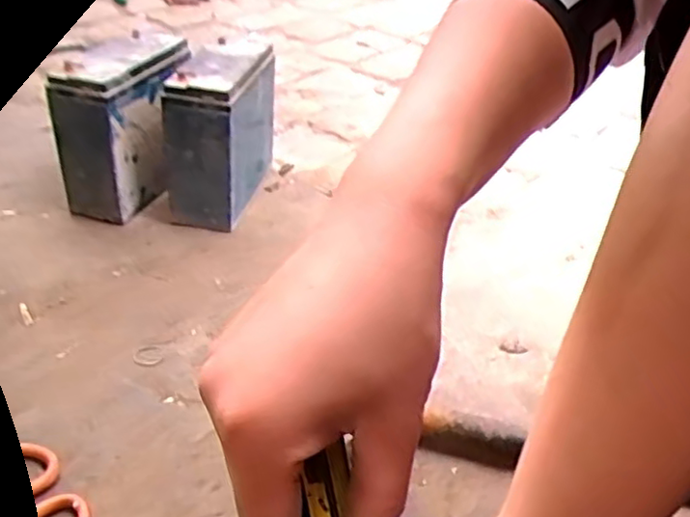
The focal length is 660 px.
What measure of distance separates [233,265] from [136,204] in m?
0.153

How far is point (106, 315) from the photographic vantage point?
0.634 meters

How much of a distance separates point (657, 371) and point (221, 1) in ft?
5.293

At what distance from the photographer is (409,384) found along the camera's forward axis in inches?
8.65

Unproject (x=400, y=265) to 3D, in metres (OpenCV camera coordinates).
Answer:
(0.018, 0.002, 0.217)

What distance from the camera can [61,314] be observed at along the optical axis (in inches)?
24.93

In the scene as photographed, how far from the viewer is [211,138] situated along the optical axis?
71.0 centimetres

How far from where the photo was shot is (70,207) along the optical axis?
2.570 ft

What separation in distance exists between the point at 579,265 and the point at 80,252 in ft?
1.866

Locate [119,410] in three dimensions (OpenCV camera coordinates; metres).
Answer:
(-0.184, 0.124, 0.534)

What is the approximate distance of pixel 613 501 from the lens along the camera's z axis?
11.21 inches

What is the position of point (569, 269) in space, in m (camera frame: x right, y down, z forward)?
(0.264, 0.013, 0.771)

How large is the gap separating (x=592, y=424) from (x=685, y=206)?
101mm

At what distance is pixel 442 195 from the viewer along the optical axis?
0.758 feet

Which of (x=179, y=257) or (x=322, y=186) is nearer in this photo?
(x=179, y=257)

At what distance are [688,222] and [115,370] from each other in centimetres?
47.3

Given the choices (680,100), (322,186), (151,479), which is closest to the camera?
(680,100)

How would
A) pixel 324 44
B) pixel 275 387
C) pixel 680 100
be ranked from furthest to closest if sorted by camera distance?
pixel 324 44 > pixel 680 100 > pixel 275 387

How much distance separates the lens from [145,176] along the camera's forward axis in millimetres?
801

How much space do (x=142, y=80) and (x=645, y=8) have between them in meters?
0.590

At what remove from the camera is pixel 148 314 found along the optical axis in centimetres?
64.0

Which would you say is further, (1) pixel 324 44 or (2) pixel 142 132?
(1) pixel 324 44

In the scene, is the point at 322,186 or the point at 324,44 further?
the point at 324,44
